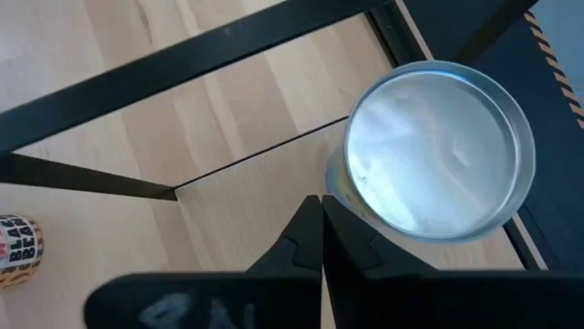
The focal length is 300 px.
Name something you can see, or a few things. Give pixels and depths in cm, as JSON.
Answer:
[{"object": "can", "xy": [433, 152], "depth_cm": 11.7}]

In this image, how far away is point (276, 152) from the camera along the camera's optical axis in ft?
0.69

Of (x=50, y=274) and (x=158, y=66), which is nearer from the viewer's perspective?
(x=158, y=66)

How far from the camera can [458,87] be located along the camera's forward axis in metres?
0.12

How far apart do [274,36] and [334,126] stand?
0.14m

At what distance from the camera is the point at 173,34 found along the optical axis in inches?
10.97

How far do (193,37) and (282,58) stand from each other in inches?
7.80

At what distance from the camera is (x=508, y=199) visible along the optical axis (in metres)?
0.12

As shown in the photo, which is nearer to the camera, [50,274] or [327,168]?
[327,168]

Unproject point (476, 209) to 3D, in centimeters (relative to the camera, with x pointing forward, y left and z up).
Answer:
(11.6, -7.3, -1.9)

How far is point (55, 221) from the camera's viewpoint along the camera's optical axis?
0.26 m

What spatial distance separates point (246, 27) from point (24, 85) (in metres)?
0.32

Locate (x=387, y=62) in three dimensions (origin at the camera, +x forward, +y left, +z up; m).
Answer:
(0.259, -0.084, 0.088)

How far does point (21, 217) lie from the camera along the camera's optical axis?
0.831 ft

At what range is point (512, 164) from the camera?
4.57 inches

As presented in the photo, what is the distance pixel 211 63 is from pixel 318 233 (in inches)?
2.10

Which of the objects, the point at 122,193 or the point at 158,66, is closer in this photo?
the point at 158,66

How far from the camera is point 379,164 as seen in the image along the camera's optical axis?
11.6 cm
